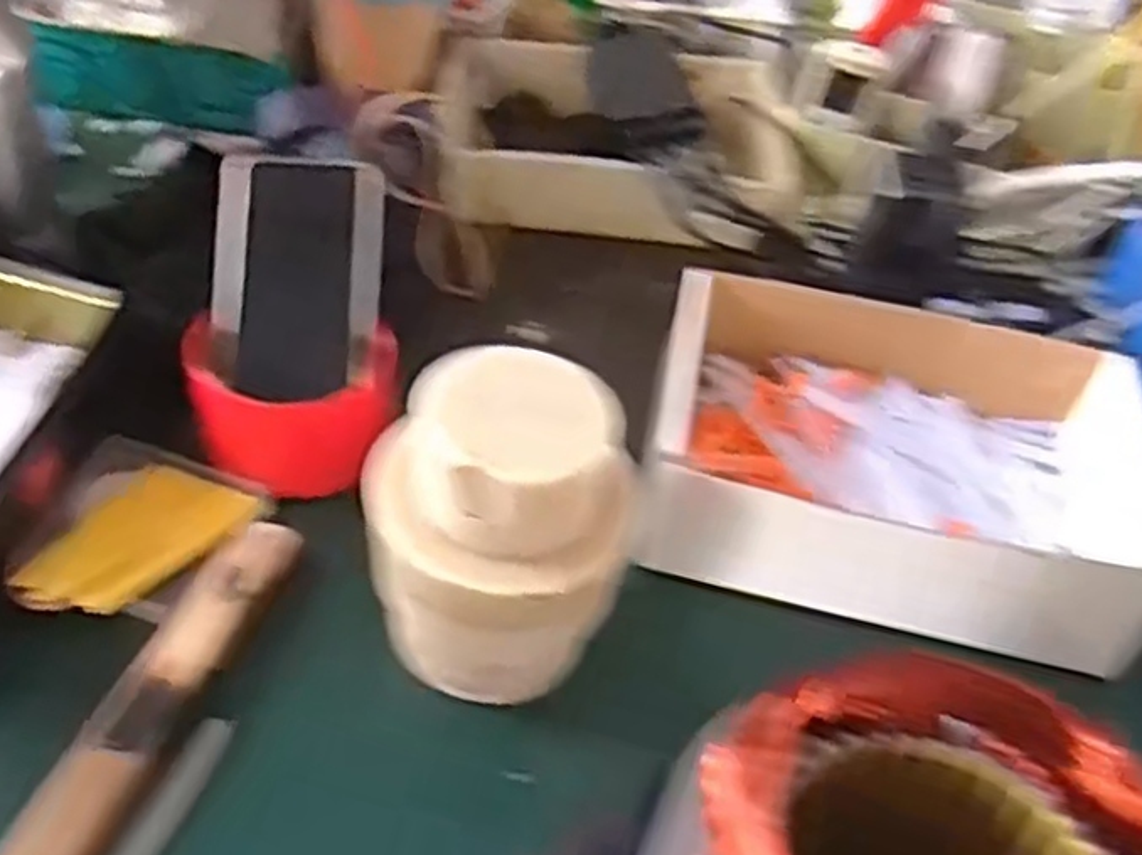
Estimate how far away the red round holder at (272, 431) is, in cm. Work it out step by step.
Edge pixels: (185, 384), (399, 384)
Actual size ≈ 11.6 cm
Apparent size = 399 - 185 = 214 px
Focal length ≈ 1150 px
Depth = focal length × actual size / apparent size = 1150 × 11.6 / 214 = 62.3 cm
